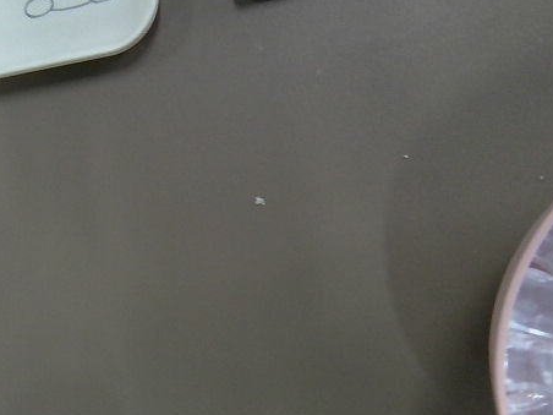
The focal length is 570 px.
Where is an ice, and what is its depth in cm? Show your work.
Pixel: (541, 306)
Endpoints: (533, 333), (551, 276)
Apparent size = sqrt((551 - 533)^2 + (333 - 276)^2) = 60 px
Real size ≈ 2.6 cm
Depth = focal length * real size / apparent size = 570 * 2.6 / 60 = 24.7 cm
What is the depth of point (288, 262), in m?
0.326
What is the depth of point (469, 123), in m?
0.300
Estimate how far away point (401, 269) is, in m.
0.312
